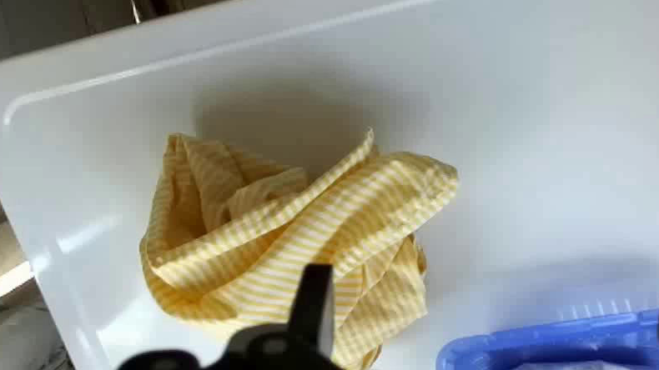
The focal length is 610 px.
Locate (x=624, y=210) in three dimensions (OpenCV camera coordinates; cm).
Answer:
(26.0, 2.2, 52.1)

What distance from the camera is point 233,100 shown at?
574mm

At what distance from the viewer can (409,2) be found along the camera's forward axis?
1.688 ft

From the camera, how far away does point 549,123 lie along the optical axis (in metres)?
0.52

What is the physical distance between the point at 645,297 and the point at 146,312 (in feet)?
1.65

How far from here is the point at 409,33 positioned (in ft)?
1.71

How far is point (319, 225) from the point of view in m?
0.50

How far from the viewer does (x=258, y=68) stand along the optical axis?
1.837 ft

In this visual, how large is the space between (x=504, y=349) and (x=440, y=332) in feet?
0.21

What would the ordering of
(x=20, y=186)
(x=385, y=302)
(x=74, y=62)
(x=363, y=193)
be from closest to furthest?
1. (x=363, y=193)
2. (x=385, y=302)
3. (x=74, y=62)
4. (x=20, y=186)

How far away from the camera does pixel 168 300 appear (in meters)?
0.52

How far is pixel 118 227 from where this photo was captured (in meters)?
0.64

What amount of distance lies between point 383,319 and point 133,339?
296 mm

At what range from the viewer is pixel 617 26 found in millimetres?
484

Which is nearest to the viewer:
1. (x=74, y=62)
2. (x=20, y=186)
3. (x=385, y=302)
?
(x=385, y=302)

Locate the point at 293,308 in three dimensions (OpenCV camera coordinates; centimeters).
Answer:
(-0.8, 2.7, 13.3)

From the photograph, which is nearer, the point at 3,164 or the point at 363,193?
the point at 363,193

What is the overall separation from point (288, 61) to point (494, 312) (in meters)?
0.30

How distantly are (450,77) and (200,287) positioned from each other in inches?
10.83

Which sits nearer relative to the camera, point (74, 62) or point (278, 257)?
point (278, 257)

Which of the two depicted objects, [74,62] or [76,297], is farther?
[76,297]

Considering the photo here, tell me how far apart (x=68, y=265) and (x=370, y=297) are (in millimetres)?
333

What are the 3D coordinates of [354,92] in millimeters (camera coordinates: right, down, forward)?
(23, -82, 546)
